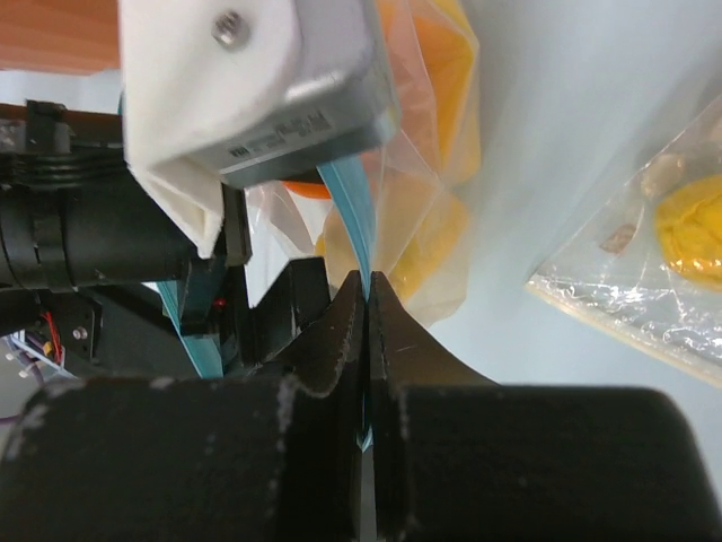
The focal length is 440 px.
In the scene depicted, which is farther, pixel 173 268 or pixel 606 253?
pixel 606 253

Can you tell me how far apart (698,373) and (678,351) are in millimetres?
16

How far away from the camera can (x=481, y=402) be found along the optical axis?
1.38 inches

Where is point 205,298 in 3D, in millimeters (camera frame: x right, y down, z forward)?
(-56, 8, 153)

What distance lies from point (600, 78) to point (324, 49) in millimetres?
240

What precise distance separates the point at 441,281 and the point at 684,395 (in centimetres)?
16.0

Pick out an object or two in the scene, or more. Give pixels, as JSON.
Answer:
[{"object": "fruit", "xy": [420, 232]}]

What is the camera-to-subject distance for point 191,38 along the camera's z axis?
6.6cm

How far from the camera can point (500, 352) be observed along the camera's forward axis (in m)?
0.298

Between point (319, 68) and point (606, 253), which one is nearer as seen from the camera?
point (319, 68)

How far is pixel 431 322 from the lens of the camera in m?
0.309

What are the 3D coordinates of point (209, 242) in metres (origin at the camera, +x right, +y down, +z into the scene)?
(-0.038, -0.008, 0.107)

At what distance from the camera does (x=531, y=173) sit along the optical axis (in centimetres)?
27.1

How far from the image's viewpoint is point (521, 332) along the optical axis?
291mm

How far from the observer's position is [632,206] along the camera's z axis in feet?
0.838

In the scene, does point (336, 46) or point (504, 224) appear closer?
point (336, 46)

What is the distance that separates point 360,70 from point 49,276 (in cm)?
11.0

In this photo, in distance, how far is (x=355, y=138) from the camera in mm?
84
